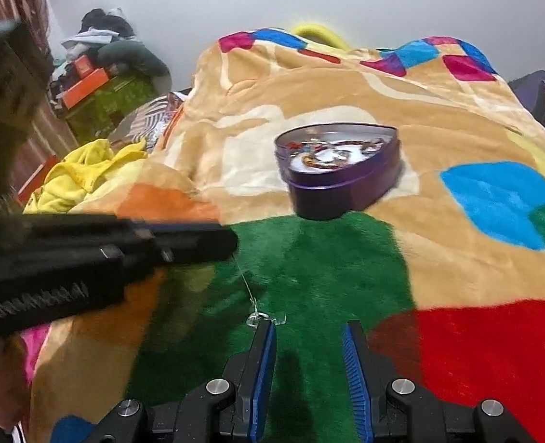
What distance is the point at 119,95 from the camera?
1.455m

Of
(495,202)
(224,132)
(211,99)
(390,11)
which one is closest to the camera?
(495,202)

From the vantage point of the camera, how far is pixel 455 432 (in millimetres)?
51

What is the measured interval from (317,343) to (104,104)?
1.732 m

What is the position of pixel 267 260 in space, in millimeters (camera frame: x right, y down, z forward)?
(-3, 24, 181)

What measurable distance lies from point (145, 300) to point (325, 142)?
0.186 metres

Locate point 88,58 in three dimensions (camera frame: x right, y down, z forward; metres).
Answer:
(-1.015, -0.915, 1.218)

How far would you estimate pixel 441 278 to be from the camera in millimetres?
132

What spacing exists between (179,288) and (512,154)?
290mm

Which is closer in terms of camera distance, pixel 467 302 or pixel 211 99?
pixel 467 302

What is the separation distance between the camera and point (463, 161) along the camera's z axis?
0.208 metres

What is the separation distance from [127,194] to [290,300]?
178 millimetres

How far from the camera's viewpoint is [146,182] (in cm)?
25.6

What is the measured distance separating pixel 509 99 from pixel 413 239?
0.560 metres

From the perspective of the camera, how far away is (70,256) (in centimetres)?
7.6

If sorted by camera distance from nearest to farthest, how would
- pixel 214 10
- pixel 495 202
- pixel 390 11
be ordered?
1. pixel 495 202
2. pixel 390 11
3. pixel 214 10

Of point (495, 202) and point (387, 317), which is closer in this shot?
point (387, 317)

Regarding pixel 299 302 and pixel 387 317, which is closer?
pixel 387 317

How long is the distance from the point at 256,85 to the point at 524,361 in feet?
1.403

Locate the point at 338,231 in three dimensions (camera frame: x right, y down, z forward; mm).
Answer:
(40, 6, 181)

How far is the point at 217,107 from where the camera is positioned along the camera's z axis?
1.863ft

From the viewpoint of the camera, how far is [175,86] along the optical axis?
1700mm

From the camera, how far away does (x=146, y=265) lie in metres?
0.101
